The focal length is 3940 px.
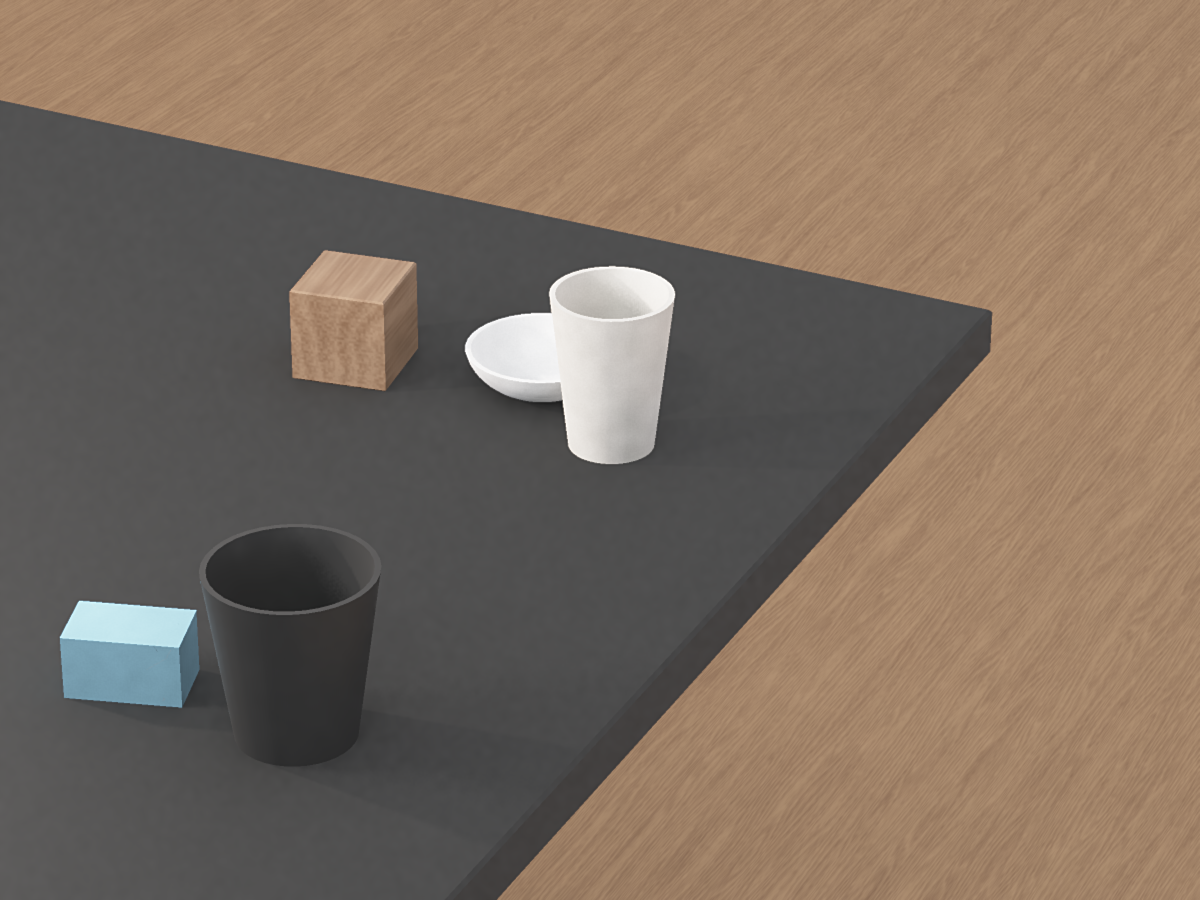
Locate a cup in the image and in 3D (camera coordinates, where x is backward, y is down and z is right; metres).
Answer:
(292, 637), at (-1.810, 0.086, -0.141)

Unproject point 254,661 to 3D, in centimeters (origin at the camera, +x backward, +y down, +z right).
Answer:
(-182.3, 9.8, -16.0)

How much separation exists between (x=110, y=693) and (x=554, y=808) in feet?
0.747

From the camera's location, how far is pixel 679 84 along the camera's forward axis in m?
4.501

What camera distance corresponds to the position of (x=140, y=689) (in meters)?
1.901

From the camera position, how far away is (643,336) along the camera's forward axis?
6.822 ft

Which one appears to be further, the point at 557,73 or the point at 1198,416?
the point at 557,73

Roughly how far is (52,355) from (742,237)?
1.972m

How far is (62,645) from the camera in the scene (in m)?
1.895

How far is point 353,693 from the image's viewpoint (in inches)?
72.85

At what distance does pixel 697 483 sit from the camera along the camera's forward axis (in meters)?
2.101

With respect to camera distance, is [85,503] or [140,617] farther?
[85,503]

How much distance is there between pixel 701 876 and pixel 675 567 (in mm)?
1116

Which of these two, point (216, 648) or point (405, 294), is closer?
point (216, 648)

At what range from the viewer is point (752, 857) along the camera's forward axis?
312.6 centimetres

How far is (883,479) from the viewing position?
367.6 cm

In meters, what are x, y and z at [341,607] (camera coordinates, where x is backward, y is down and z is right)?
(-1.811, 0.072, -0.119)

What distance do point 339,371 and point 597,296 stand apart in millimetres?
163
